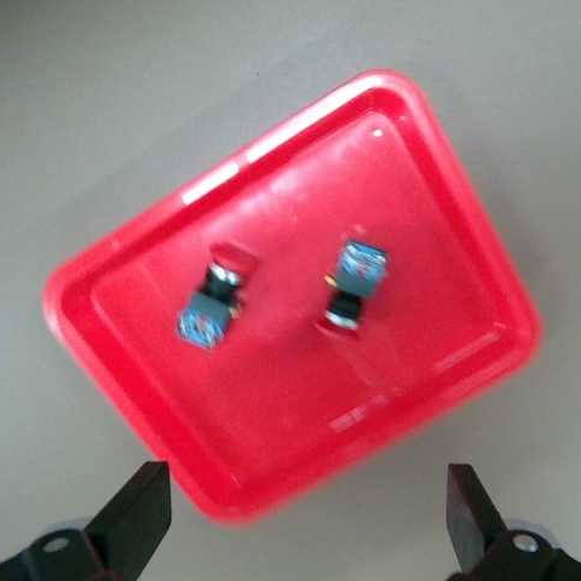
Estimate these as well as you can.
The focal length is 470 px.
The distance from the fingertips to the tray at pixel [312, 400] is two hundred fifty-two millimetres.
